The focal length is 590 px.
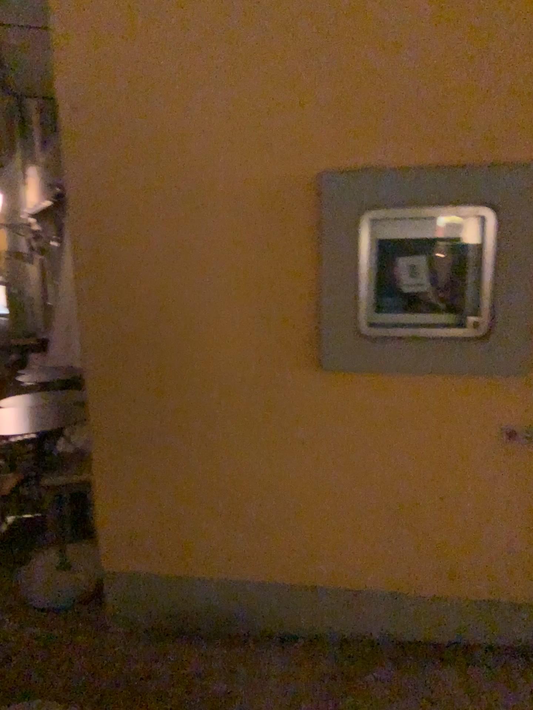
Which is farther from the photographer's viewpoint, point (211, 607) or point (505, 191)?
point (211, 607)

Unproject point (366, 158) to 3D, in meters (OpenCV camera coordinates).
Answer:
(0.35, -0.66, 2.04)

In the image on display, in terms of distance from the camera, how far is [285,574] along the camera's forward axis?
239cm

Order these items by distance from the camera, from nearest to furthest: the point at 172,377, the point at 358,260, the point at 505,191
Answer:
the point at 505,191
the point at 358,260
the point at 172,377

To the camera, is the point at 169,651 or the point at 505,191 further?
the point at 169,651

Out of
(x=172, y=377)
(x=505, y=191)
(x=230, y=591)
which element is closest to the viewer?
(x=505, y=191)

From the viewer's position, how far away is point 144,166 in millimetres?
2146

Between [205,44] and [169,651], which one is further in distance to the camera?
[169,651]

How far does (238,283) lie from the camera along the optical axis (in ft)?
7.15

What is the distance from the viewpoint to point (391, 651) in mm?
2252

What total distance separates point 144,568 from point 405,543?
1082 millimetres

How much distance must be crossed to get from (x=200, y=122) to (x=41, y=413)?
8.48 ft

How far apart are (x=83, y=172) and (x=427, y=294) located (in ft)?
4.43

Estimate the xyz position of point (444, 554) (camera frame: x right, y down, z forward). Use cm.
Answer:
(69, 80, 228)

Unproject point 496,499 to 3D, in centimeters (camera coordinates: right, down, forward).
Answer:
(87, 57, 220)

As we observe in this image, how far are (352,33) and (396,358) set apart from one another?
111 cm

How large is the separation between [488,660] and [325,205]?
1770 millimetres

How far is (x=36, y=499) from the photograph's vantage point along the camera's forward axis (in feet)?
13.0

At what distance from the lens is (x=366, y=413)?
2211 millimetres

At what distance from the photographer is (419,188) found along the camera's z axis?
6.47ft

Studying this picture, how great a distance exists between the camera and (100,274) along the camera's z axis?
88.9 inches

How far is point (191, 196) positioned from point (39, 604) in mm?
2057

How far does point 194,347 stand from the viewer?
225 cm
